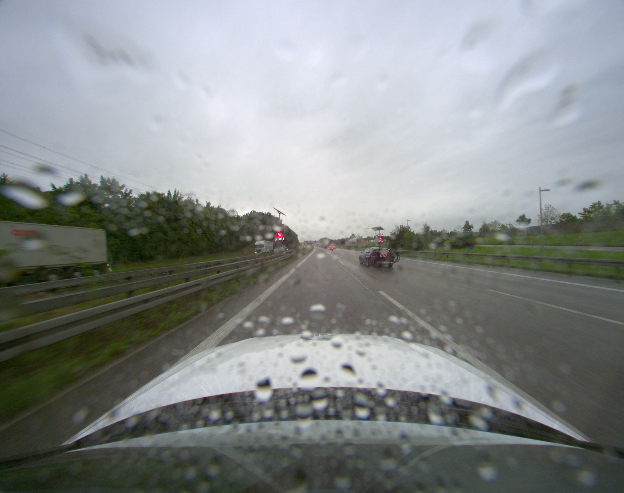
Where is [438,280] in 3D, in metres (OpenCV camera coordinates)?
(5.32, 1.52, 10.14)

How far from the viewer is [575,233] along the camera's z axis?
122 ft

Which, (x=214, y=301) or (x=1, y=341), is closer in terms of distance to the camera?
(x=1, y=341)

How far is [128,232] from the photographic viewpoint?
3176cm

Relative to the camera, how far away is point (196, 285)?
628 centimetres

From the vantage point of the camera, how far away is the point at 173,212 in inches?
1786

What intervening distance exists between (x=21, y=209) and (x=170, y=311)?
35.5 m

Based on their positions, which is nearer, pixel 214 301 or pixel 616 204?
pixel 214 301

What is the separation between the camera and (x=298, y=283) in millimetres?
9830

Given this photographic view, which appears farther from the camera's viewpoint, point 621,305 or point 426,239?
point 426,239

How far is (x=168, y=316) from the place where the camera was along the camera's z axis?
16.3 feet

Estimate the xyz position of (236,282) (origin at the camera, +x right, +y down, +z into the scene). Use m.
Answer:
(-2.95, 1.37, 8.63)

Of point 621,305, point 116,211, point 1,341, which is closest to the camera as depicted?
point 1,341

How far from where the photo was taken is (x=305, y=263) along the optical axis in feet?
73.5

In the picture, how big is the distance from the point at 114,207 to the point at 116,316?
131 feet

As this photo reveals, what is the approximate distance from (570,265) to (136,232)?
149 feet

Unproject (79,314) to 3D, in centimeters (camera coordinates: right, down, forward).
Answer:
(-322, 92, 316)

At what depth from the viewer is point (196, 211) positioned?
55267mm

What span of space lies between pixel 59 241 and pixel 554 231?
69322mm

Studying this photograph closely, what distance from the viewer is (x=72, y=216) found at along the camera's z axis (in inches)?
1088

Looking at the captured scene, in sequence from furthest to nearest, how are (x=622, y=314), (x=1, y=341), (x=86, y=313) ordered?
(x=622, y=314), (x=86, y=313), (x=1, y=341)

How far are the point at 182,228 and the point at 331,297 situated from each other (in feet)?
159

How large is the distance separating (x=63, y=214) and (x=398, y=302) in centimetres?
3857
